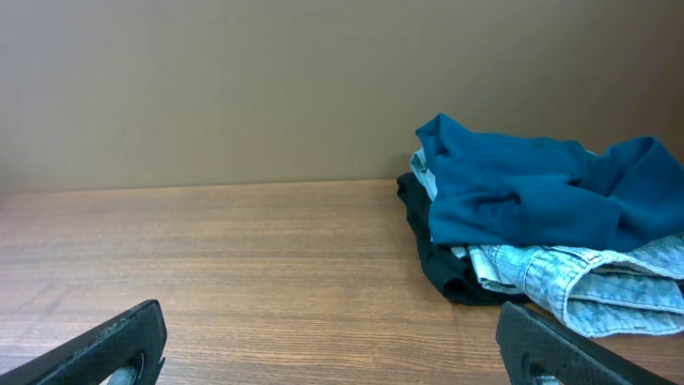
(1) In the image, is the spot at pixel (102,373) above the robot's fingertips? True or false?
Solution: false
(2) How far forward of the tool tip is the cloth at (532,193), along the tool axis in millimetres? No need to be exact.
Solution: 209
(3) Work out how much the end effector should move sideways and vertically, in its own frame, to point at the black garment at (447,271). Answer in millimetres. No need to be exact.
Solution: right: 107, then down: 145
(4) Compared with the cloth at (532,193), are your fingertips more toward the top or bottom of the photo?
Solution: bottom
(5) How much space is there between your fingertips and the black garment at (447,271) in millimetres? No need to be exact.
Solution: 278
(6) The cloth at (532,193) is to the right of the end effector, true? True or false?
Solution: true
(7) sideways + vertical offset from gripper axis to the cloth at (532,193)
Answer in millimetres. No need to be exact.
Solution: right: 172, then down: 58
